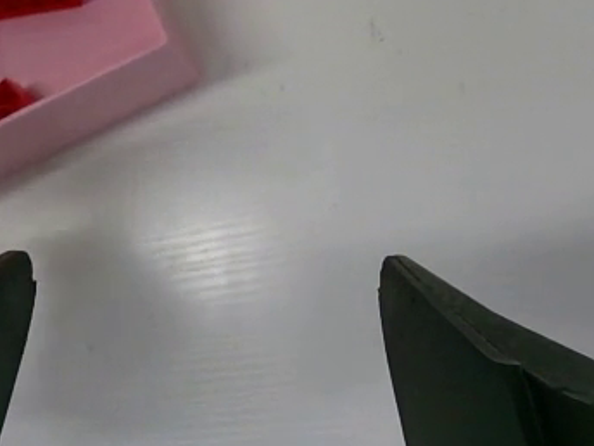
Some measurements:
<question>Between the surface at column 140, row 83 and the surface at column 57, row 277, what's the distance in inches? No need to be exact.</question>
<answer>~5 in</answer>
<question>From the surface at column 454, row 306, how far is the surface at column 530, row 18 in inches? No need to be exact.</question>
<answer>~11 in</answer>
<question>Relative to the surface at column 454, row 306, how far back does the surface at column 140, row 83 sit in inches? No need to be exact.</question>
<answer>~9 in</answer>
<question>Along the viewing direction, how far away is the surface at column 470, row 284 in inches? No need to be exact.</question>
<answer>~14 in</answer>
<question>Give me the direct distance from the surface at column 121, row 350 to the surface at column 505, row 11. (Unit: inches) No need to be exact.</question>
<answer>~11 in</answer>
<question>The surface at column 121, row 350: more than 27 in from the lens or not?</question>
<answer>no</answer>
<question>How far off is the surface at column 57, row 277 from whoever took this picture in inches? No need to be exact.</question>
<answer>~15 in</answer>
<question>Estimate depth: the surface at column 530, row 18. (Unit: inches) No need to be exact.</question>
<answer>~14 in</answer>
